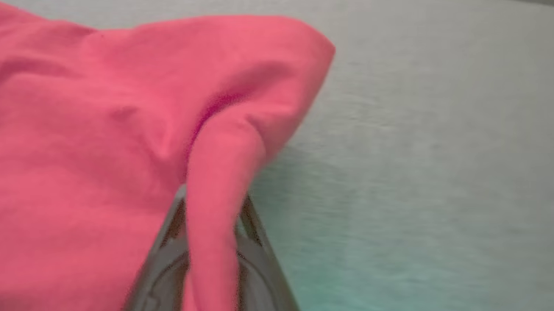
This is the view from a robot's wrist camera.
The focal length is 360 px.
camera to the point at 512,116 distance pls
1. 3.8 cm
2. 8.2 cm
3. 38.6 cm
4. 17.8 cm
4
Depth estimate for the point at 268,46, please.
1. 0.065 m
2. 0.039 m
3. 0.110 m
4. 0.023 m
3
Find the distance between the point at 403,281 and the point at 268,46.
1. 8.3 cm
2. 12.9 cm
1
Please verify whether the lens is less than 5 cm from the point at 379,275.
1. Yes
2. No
2
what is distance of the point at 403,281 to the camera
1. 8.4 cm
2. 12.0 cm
2
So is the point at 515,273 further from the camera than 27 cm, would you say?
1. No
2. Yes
1
